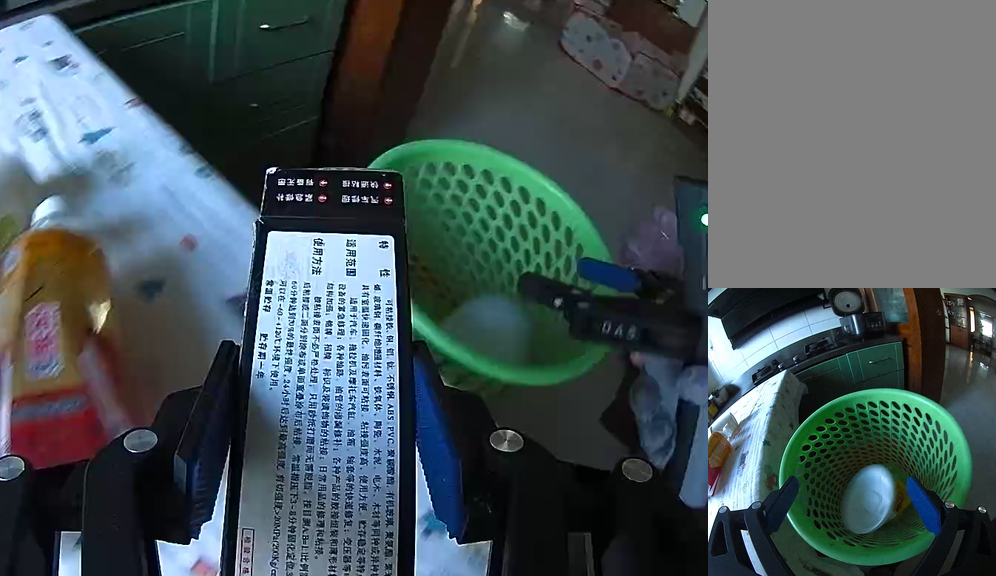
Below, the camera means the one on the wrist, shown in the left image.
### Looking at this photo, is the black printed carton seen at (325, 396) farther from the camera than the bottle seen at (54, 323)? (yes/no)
no

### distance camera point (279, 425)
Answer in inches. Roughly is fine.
4 inches

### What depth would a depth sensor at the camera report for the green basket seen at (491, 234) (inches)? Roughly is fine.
21 inches

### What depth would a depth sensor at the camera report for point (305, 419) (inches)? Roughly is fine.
4 inches

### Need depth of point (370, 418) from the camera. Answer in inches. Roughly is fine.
4 inches

